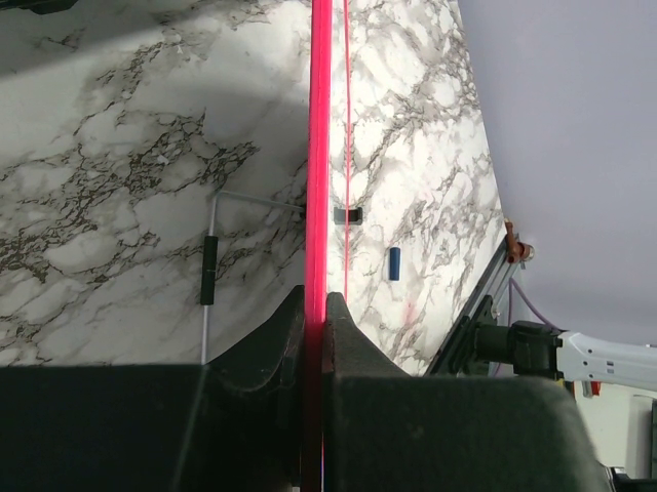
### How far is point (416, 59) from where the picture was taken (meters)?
0.576 m

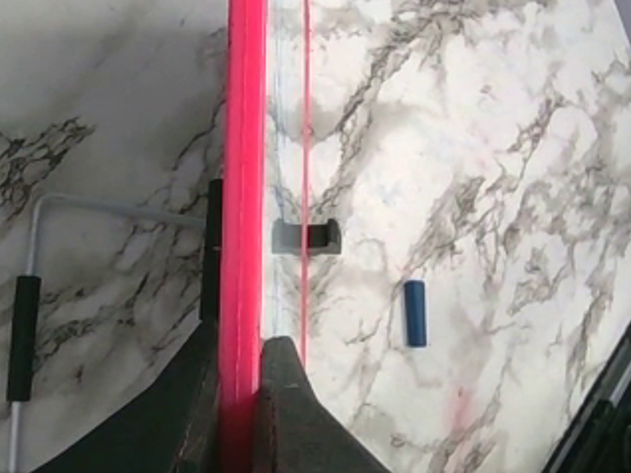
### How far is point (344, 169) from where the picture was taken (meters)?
0.472 m

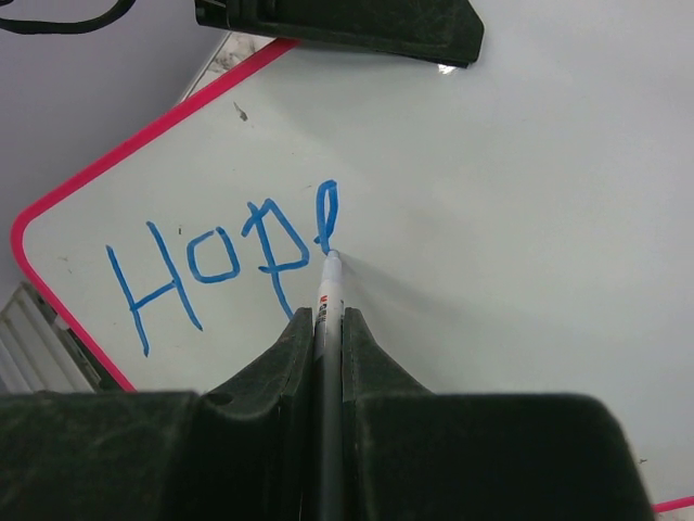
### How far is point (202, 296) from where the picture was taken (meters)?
0.204 m

